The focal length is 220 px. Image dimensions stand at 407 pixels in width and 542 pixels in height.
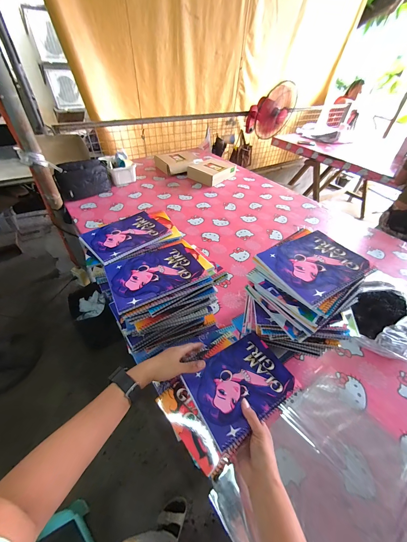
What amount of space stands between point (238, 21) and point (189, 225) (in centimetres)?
210.1

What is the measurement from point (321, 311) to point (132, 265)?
39.8 cm

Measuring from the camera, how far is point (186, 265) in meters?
0.503

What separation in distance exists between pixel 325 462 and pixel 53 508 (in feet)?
1.582

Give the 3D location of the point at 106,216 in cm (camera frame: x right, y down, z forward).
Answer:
(-48.6, -27.1, 108.8)

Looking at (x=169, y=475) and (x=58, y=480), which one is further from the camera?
(x=169, y=475)

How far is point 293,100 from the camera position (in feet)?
6.125

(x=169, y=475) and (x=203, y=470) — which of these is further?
(x=169, y=475)

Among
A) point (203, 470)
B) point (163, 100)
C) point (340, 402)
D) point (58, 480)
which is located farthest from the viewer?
point (163, 100)

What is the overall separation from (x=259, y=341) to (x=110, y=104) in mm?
1945

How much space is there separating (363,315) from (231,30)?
2.523 m

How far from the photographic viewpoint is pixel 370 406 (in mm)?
523

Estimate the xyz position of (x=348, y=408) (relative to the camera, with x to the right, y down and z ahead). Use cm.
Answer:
(34.7, 32.9, 51.9)

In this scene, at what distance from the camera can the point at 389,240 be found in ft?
3.419

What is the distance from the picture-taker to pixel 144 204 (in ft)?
3.838

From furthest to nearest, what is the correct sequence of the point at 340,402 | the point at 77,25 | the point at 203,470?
the point at 77,25 > the point at 340,402 > the point at 203,470

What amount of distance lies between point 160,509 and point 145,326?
105.9 centimetres

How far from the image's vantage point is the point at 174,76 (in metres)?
1.800

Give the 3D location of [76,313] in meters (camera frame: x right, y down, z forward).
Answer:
(-0.807, 0.272, 1.382)

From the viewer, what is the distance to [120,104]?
64.25 inches

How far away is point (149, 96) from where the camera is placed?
1.759 metres

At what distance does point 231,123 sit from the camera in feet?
6.722

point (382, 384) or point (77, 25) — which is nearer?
point (382, 384)
